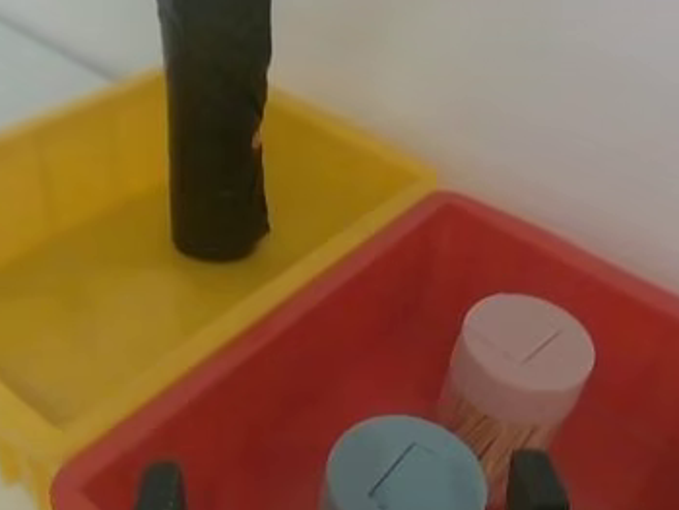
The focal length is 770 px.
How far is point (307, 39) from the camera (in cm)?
44.2
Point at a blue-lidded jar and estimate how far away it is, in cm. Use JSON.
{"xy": [404, 495], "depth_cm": 22.6}
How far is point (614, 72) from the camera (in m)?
0.35
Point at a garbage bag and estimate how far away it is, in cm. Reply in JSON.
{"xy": [218, 90], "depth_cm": 34.2}
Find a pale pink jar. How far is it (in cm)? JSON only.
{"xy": [520, 361], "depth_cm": 27.1}
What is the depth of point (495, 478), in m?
0.30
